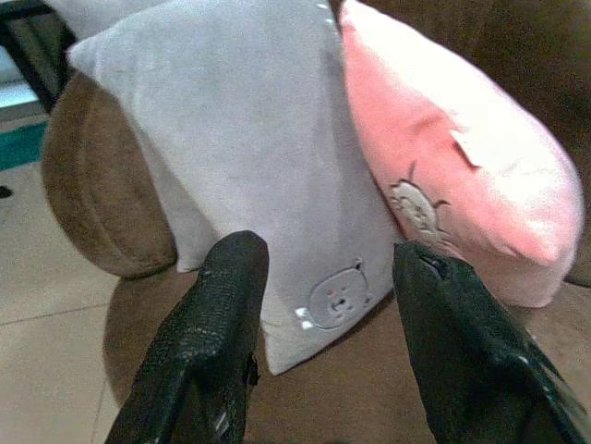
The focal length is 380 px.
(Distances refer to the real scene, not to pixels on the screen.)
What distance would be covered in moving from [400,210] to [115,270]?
0.457 metres

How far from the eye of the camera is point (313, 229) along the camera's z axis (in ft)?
1.287

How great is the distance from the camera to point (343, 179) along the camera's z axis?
39.8cm

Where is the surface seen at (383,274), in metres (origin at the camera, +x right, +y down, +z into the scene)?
(0.101, 0.062, 0.452)

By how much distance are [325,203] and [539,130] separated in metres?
0.196

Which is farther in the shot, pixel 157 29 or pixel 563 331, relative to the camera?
pixel 563 331

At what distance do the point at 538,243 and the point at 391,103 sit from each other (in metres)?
0.162

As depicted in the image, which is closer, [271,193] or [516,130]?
[516,130]

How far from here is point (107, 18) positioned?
408 millimetres

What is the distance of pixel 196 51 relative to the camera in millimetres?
336

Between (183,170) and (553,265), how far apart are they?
12.51 inches

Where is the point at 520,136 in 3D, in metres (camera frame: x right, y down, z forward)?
(0.164, -0.064, 0.277)

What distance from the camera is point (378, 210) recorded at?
432mm

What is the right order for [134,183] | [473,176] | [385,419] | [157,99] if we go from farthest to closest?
1. [134,183]
2. [385,419]
3. [157,99]
4. [473,176]

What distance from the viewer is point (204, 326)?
0.061m

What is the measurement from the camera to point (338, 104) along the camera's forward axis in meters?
0.391

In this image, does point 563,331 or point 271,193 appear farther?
point 563,331

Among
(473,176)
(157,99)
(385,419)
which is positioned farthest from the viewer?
(385,419)

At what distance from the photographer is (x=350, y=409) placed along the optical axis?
442mm

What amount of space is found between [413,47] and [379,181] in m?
0.127

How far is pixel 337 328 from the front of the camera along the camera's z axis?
1.445 feet

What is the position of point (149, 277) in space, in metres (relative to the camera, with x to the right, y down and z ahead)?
(-0.248, 0.090, 0.619)

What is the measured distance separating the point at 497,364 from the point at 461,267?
0.023 meters
